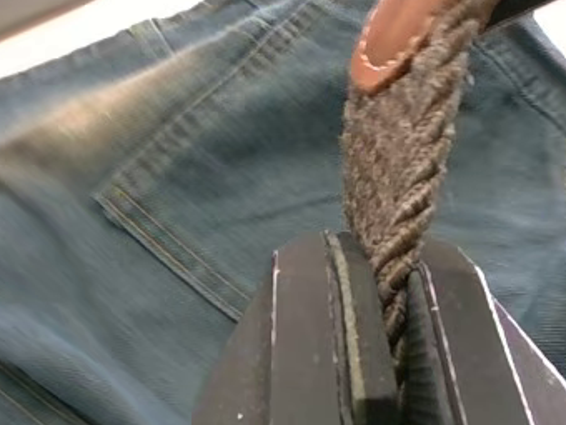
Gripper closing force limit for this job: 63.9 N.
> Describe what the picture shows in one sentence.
A close-up view shows a gripper with dark jaws pinching a woven brown strap that has a stitched tan leather end, with a blue denim garment with visible seams lying behind it.
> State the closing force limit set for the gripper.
The gripper's closing force limit is 63.9 N.
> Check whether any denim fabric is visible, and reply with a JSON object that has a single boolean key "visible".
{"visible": true}
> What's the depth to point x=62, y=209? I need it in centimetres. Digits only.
26.5
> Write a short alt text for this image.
Dark gripper fingers hold a brown braided strap with a leather end above blue denim.
